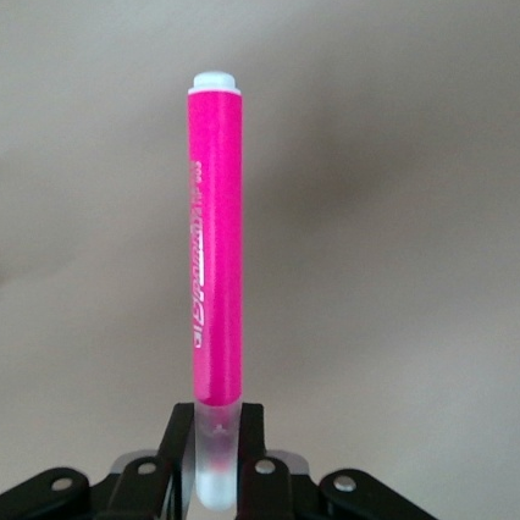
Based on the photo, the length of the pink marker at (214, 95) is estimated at 12.8 cm.
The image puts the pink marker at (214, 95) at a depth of 11.8 cm.
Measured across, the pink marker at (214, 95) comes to 1.4 cm.
